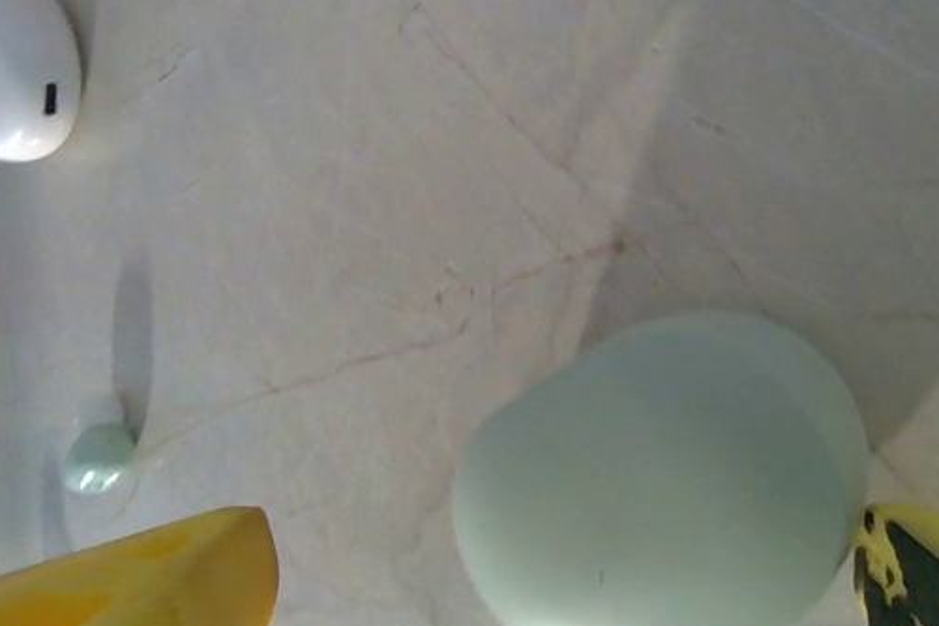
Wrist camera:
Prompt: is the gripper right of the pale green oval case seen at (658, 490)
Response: no

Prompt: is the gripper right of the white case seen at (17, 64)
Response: yes

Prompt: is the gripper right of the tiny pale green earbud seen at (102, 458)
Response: yes

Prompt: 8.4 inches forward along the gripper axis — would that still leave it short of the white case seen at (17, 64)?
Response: no

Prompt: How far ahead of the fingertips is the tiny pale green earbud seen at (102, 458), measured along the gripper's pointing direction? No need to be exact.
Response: 9 centimeters

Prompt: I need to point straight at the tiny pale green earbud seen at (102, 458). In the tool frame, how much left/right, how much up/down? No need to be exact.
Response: left 12 centimeters and down 6 centimeters

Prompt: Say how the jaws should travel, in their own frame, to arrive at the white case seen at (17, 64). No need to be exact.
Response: left 13 centimeters, up 4 centimeters and forward 12 centimeters

